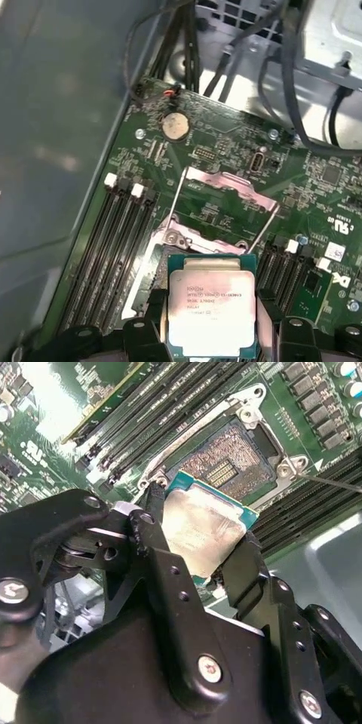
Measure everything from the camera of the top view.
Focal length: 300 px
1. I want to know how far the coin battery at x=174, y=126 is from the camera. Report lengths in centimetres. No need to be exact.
Roughly 22 cm from the viewpoint.
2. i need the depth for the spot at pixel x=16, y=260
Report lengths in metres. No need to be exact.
0.16 m or so.
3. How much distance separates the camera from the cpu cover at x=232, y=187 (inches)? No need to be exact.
Somewhere near 9 in.
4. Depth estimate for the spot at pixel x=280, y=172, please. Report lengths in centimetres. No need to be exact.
Maybe 22 cm.
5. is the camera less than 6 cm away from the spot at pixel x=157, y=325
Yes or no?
No.
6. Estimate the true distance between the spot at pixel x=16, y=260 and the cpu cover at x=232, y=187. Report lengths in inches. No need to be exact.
Estimated: 6 in.
